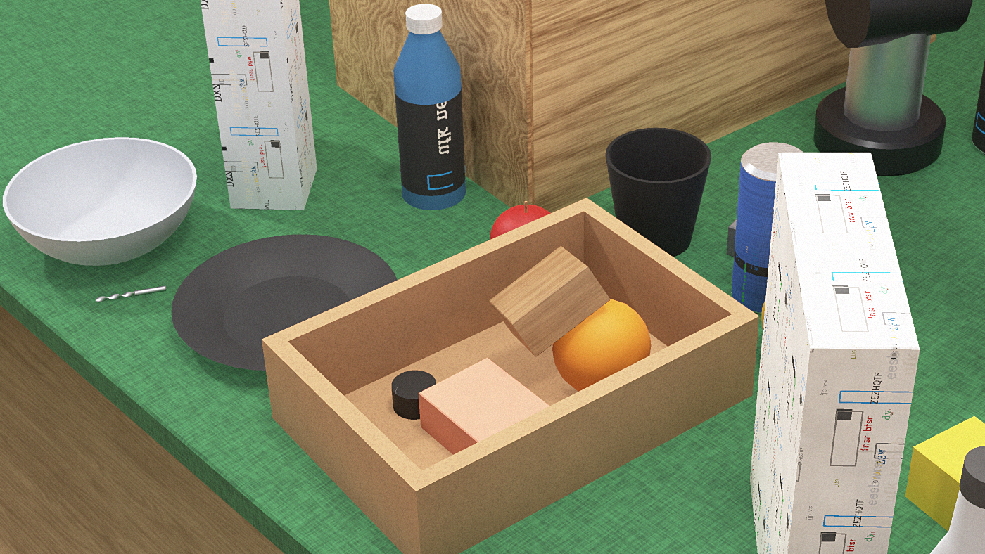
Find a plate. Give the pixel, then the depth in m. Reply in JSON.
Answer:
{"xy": [269, 292], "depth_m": 1.351}

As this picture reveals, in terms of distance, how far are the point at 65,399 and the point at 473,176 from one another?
3.171 ft

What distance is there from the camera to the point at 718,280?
4.444 feet

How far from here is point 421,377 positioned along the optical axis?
4.023 feet

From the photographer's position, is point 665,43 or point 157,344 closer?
point 157,344

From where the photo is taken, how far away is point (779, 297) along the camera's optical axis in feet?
3.236

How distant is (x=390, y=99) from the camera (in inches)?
61.29

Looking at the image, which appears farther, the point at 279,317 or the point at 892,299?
the point at 279,317

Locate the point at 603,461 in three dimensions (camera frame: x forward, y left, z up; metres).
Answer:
(1.160, -0.078, -0.130)

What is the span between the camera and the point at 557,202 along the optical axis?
1439 mm

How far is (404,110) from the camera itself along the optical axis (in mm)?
1401

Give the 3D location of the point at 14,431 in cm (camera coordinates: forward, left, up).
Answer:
(217.6, 63.4, -20.5)

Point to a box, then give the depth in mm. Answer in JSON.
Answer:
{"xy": [831, 363], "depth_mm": 852}

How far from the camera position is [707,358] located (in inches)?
46.33

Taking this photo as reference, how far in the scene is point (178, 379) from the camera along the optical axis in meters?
1.269

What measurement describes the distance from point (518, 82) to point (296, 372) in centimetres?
34.9

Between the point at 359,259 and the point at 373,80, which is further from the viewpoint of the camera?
the point at 373,80

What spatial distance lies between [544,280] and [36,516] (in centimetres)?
108.1

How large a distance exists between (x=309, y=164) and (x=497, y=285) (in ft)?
0.893
